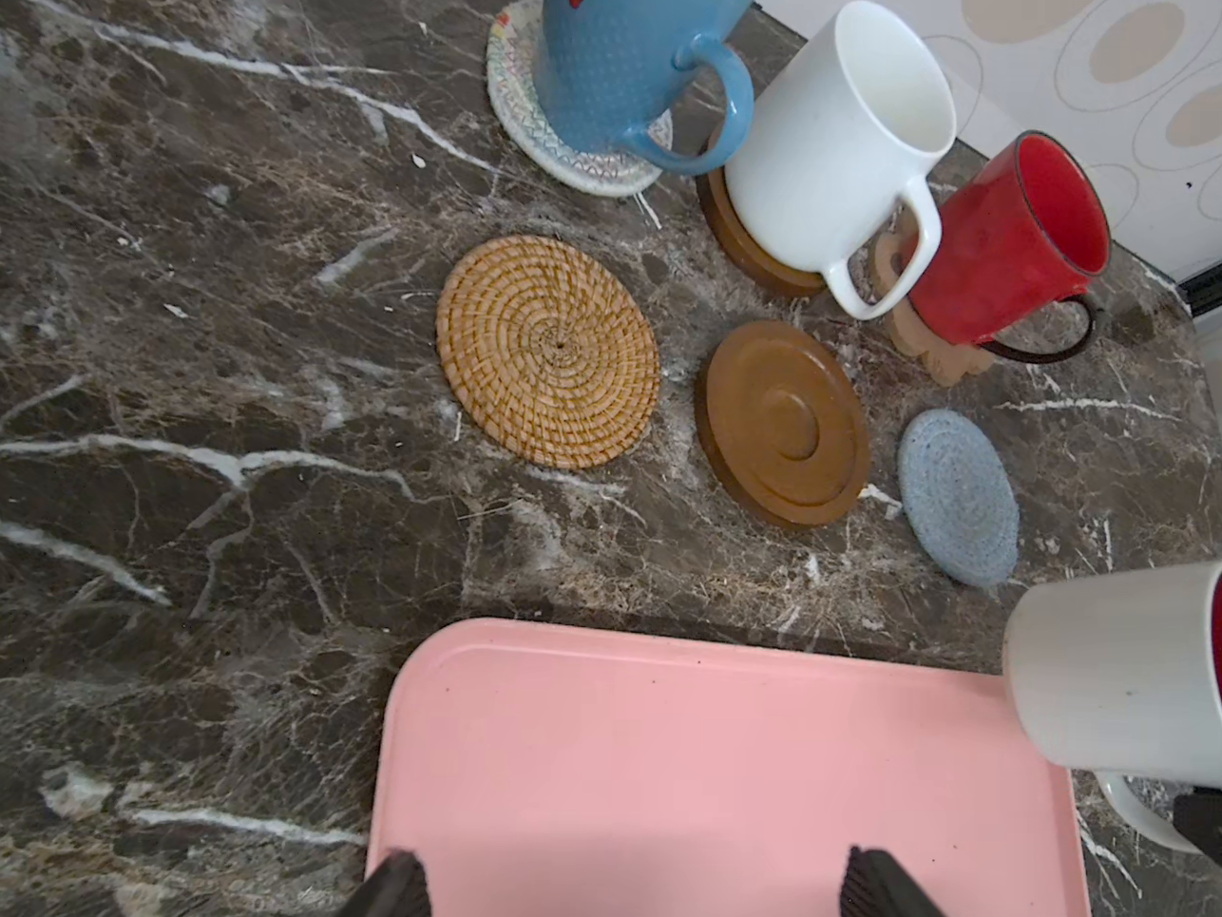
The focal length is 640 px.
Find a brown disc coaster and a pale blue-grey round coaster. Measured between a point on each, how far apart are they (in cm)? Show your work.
Brown disc coaster: at (785, 436), depth ≈ 34.3 cm
Pale blue-grey round coaster: at (949, 468), depth ≈ 40.3 cm
Offset in the image plane ≈ 11.8 cm
Depth offset = 40.3 − 34.3 = 6.0 cm
Total distance = √(offset in the image plane² + depth offset²) = √(11.8² + 6.0²) = 13.2 cm
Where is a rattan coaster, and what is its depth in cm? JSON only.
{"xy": [550, 356], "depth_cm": 29.0}
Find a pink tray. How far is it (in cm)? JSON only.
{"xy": [633, 796], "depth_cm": 26.1}
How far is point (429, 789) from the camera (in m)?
0.227
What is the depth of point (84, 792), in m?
0.188
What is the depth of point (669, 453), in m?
0.313
